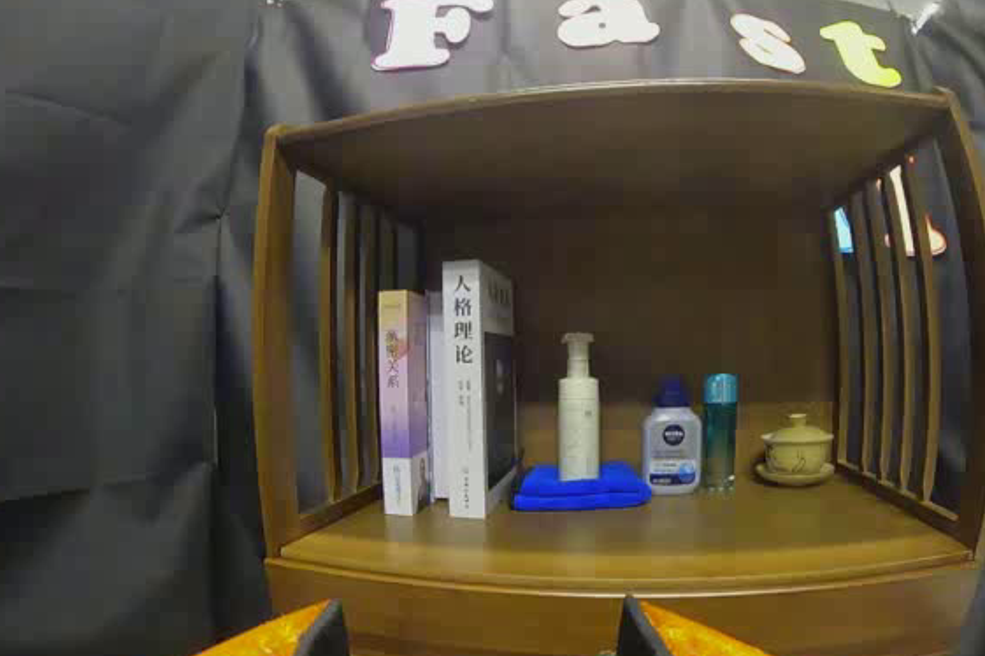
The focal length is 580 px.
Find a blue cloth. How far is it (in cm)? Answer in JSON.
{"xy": [618, 488], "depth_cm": 54.5}
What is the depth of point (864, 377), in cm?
52.5
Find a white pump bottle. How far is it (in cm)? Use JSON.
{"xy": [580, 388], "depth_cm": 60.5}
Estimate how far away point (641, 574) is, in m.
0.371
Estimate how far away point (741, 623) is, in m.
0.329
